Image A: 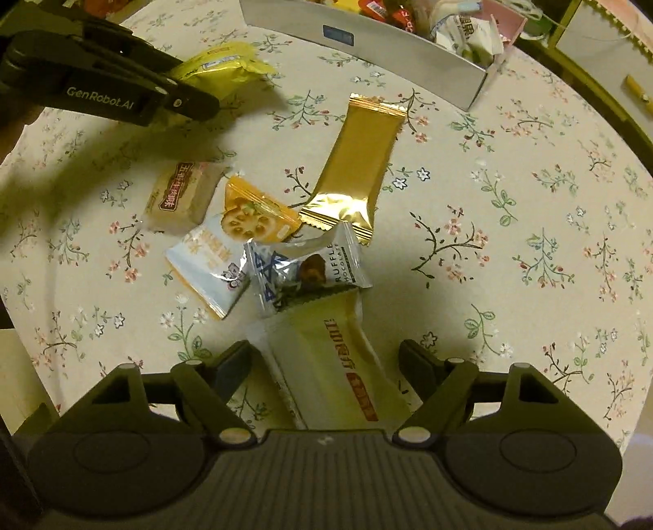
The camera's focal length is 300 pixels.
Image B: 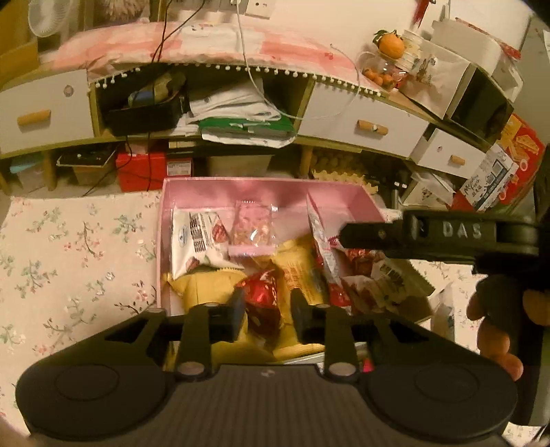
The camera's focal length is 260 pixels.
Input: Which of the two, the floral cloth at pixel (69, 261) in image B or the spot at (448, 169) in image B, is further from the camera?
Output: The spot at (448, 169) in image B lies farther out.
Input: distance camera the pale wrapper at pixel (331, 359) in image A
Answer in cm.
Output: The camera is 14.1cm from the pale wrapper at pixel (331, 359) in image A.
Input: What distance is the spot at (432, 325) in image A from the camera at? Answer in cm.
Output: Roughly 15.9cm.
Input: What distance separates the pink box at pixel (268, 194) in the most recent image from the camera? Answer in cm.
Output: Somewhere near 30.4cm.
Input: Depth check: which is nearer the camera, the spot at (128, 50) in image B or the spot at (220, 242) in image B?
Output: Looks like the spot at (220, 242) in image B.
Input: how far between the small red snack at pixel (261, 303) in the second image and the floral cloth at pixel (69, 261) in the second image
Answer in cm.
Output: Approximately 19.9cm.
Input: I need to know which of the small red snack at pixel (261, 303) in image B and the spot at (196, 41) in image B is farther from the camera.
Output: I'd go with the spot at (196, 41) in image B.
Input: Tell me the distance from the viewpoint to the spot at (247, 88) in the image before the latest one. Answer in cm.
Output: Looks like 20.4cm.
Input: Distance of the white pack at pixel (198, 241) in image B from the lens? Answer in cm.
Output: The white pack at pixel (198, 241) in image B sits about 21.4cm away.
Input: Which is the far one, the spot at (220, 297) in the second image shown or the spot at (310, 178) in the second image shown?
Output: I'd go with the spot at (310, 178) in the second image shown.
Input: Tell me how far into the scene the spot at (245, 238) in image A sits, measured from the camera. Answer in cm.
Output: 15.6cm from the camera.
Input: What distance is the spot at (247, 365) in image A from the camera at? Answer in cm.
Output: The camera is 13.2cm from the spot at (247, 365) in image A.
